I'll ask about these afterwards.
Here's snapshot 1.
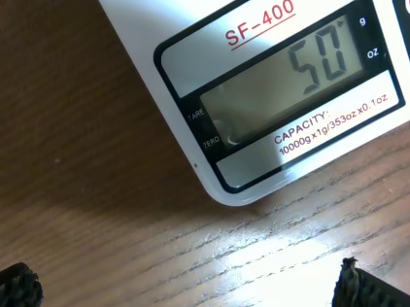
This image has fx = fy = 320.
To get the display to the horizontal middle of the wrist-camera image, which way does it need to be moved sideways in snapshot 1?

left

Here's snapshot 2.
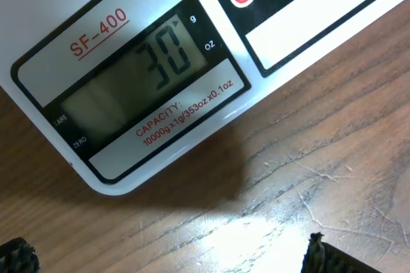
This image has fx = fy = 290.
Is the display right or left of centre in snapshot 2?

left

